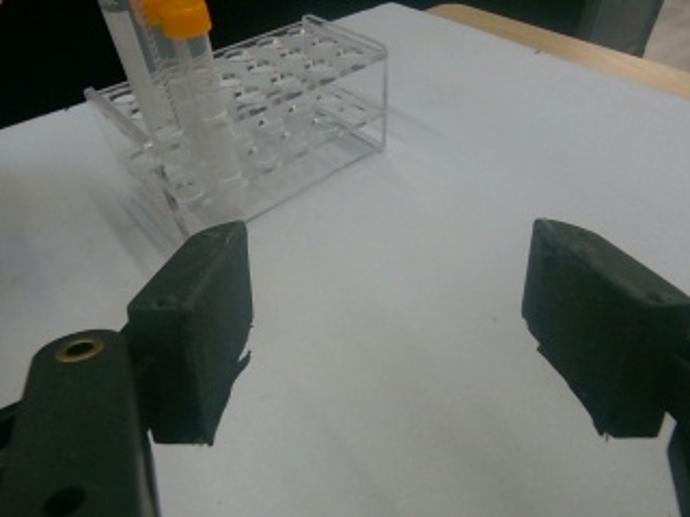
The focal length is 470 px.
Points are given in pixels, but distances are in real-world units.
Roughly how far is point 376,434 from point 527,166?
210 mm

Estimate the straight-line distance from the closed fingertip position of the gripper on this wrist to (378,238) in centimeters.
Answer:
15.8

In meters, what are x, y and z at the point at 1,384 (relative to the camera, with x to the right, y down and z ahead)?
(-0.156, 0.057, 0.215)

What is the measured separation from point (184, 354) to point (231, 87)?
0.22m

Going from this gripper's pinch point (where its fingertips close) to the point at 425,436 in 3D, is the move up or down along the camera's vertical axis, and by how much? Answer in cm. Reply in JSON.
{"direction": "down", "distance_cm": 6.5}

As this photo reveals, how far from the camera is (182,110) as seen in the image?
22.9cm

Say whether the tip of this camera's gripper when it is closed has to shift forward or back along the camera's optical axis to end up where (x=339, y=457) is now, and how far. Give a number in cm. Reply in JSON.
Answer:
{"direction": "forward", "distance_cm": 7.1}

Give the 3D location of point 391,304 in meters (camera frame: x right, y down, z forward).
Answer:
(0.023, 0.023, 0.234)

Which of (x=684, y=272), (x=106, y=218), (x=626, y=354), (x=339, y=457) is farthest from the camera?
(x=106, y=218)

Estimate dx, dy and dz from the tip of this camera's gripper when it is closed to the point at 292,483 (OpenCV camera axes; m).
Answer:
(-0.031, 0.079, 0.065)

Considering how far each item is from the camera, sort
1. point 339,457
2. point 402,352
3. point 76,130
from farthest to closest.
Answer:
1. point 76,130
2. point 402,352
3. point 339,457

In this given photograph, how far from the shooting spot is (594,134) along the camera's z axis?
13.09 inches

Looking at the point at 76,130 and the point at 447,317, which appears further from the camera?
the point at 76,130

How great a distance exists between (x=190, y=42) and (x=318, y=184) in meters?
0.12

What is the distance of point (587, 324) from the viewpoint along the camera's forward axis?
77 mm

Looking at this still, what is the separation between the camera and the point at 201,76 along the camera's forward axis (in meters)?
0.22

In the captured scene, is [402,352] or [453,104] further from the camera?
[453,104]

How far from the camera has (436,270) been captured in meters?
0.25

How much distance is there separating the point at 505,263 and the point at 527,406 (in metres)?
0.08

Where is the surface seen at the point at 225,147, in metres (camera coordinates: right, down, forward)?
(-0.063, -0.058, 0.248)

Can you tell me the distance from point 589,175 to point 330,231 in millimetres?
173

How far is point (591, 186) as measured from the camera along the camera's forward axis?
0.29 metres

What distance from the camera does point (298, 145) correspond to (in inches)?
11.29

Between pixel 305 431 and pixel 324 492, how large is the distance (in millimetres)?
25

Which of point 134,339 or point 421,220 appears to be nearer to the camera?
point 134,339

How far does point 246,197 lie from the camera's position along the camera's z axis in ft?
0.91

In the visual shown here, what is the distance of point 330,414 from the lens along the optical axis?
19.6 centimetres
